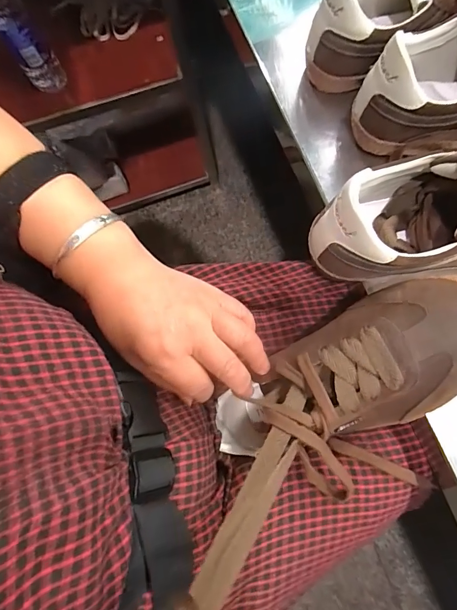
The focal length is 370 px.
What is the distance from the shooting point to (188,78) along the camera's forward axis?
1.00m

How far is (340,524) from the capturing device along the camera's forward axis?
0.30 m

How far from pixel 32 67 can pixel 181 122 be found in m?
0.44

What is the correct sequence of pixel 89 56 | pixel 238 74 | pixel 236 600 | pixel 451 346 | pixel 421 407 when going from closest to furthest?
pixel 451 346, pixel 421 407, pixel 236 600, pixel 89 56, pixel 238 74

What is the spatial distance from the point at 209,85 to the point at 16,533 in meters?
1.08

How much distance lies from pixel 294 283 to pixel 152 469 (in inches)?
8.02

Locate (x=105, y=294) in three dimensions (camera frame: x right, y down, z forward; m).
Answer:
(-0.077, -0.006, 0.253)

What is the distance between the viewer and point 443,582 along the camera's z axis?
82.5 cm

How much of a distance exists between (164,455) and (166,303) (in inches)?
4.26

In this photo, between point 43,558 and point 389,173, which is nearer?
point 43,558

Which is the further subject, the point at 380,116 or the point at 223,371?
the point at 380,116

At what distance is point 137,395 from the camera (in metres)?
0.27

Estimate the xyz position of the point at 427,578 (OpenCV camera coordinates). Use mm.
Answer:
(495, 679, 852)

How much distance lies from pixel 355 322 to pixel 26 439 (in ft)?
0.69

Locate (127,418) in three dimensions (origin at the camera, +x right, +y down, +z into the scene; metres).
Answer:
(-0.065, 0.077, 0.259)

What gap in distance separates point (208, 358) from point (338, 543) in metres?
0.21

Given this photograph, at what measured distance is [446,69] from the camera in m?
0.32

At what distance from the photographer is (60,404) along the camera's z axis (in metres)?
0.21

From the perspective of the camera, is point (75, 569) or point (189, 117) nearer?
point (75, 569)

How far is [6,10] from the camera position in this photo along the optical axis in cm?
66.5

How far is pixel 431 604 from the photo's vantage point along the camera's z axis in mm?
838

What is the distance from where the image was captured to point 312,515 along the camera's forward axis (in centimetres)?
30.3

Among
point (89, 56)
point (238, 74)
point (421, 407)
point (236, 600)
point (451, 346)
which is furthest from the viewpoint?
point (238, 74)
